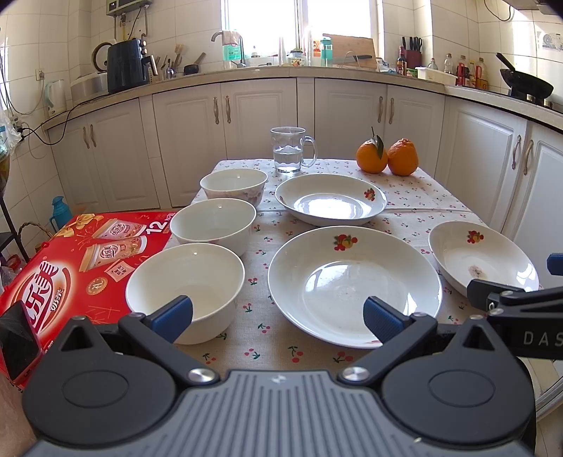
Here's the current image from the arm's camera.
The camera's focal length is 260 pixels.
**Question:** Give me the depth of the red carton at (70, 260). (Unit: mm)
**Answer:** The red carton at (70, 260) sits about 364 mm away.

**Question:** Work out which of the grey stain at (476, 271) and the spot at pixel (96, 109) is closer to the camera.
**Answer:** I'd say the grey stain at (476, 271).

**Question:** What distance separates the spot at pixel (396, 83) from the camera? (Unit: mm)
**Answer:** It's roughly 1040 mm from the lens.

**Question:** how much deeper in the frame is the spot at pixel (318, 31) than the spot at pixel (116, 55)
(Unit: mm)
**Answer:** About 413 mm.

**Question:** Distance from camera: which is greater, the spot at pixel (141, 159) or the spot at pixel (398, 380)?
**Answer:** That would be the spot at pixel (141, 159).

